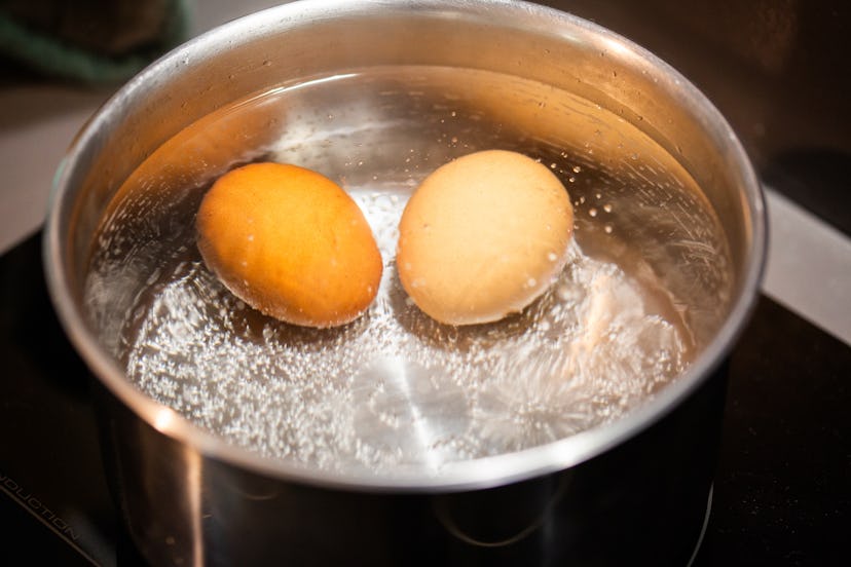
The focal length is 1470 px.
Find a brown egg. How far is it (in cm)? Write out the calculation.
Location: (289, 243)
Opposite edges: (209, 192), (373, 297)
Span in the image = sqrt((373 - 209)^2 + (297 - 192)^2) = 195 px
Real span ≈ 5.3 cm
Distance from the camera = focal length * real span / span in the image = 1470 * 5.3 / 195 = 40.0 cm
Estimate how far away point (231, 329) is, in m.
0.416
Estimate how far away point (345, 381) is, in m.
0.407
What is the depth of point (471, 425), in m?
0.394
